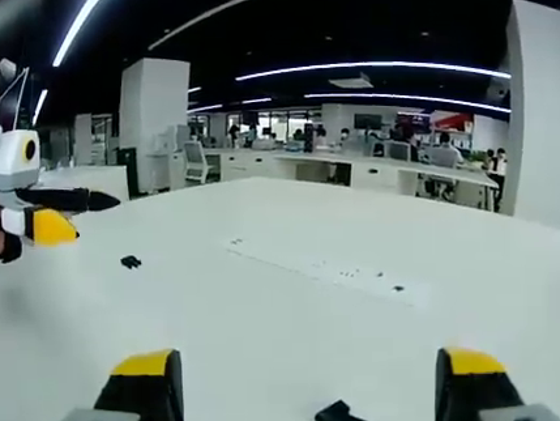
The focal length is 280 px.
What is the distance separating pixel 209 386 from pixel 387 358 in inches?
4.92

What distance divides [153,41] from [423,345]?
198.58 inches

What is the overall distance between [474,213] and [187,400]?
0.766m

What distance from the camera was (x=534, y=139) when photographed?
155.7 cm

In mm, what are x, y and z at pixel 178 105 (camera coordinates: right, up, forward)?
(-1907, 1967, 4640)

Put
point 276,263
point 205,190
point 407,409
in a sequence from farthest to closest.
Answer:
point 205,190, point 276,263, point 407,409

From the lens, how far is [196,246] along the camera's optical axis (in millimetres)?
382

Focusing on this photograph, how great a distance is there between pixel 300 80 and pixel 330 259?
534.2cm

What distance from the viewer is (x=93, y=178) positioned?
1.772 metres

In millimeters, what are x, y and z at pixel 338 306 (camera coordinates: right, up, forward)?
(53, -87, 237)

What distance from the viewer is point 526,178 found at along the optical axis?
5.372ft

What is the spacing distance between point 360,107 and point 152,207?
5109 millimetres

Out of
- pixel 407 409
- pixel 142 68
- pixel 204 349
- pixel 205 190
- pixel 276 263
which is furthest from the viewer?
pixel 142 68

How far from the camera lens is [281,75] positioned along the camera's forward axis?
4.983m

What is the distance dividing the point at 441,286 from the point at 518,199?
7.664ft

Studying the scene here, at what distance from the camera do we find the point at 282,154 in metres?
2.934

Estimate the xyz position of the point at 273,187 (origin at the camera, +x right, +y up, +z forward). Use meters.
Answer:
(-0.021, 0.072, 0.872)

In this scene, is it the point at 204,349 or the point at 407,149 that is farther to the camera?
the point at 407,149

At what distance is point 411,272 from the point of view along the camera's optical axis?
29.6 centimetres

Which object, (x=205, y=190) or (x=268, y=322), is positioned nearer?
(x=268, y=322)

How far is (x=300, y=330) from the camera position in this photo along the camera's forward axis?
0.674ft

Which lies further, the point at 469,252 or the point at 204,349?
the point at 469,252

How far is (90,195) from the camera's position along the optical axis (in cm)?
30.4
